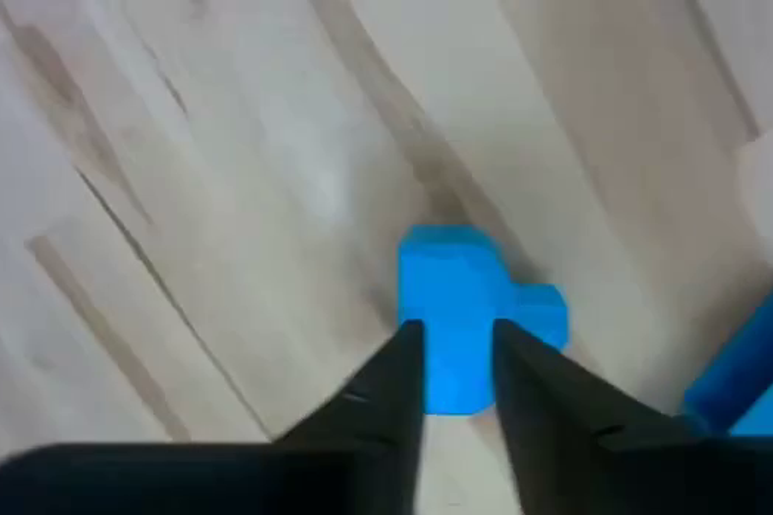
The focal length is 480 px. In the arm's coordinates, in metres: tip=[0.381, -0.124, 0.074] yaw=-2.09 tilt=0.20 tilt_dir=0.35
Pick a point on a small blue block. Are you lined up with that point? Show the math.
Small blue block: pixel (452, 309)
Going straight down, the gripper lands at: (476, 298)
Error right in the picture ~ -0.007 m
Error up in the picture ~ -0.003 m
Picture right, in the arm's axes = (cos(yaw), sin(yaw)) = (cos(-2.09), sin(-2.09)) = (-0.496, -0.868)
Picture up, in the arm's axes = (-sin(yaw), cos(yaw)) = (0.868, -0.496)
Move = error right * picture right + error up * picture up = -0.007 * (-0.496, -0.868) + (-0.003) * (0.868, -0.496) = (0.001, 0.008) m
Target = tip + move = (0.381, -0.124) + (0.001, 0.008) = (0.382, -0.116) m
Distance to move = sqrt(0.001**2 + 0.008**2) = 0.008 m
Lined up (within 0.02 m)? 0.008 < 0.02, so yes
